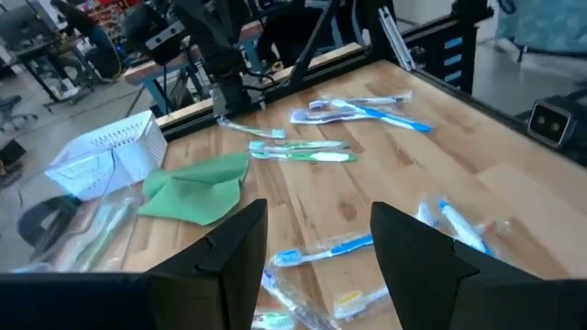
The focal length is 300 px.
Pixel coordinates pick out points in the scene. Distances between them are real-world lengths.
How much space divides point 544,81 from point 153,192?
2.343m

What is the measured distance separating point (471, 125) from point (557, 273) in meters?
0.239

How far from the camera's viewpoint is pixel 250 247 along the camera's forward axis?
3.07 inches

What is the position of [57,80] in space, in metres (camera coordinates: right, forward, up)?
(-3.875, 4.780, 1.423)

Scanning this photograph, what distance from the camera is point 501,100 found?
1833mm

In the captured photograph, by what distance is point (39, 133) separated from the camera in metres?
4.053

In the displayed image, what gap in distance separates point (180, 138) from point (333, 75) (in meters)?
0.391

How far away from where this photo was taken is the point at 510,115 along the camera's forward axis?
16.28 inches

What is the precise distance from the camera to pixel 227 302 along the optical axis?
0.061 meters

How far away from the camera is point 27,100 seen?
473.6 cm

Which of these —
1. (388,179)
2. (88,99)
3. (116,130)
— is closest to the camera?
(388,179)

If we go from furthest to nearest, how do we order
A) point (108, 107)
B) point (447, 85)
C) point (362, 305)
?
point (108, 107) > point (447, 85) > point (362, 305)

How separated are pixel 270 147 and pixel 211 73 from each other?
22.7cm

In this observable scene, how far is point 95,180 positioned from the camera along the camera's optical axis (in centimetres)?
55.7

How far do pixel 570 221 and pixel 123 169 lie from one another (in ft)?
2.127

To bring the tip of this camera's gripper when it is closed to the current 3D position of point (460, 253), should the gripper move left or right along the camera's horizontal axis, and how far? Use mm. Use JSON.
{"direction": "right", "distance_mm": 27}

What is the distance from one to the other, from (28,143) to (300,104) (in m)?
4.696

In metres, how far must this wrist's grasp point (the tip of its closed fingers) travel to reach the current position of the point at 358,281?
0.214

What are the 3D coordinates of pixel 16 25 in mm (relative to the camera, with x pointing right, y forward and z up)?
(-4051, 4293, 2073)

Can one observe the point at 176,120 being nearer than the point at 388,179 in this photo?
No

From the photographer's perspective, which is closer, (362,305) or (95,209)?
(362,305)

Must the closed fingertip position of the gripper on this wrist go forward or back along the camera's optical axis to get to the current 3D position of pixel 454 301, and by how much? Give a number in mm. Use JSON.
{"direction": "back", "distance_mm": 49}

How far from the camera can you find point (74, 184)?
0.556 meters

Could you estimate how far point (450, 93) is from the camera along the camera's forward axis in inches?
19.95

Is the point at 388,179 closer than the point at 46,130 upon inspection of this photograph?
Yes

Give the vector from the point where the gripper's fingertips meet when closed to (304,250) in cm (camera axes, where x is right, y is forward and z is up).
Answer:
(0.0, 23.3, -7.7)

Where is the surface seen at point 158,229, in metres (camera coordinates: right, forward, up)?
(-0.213, 0.458, -0.096)
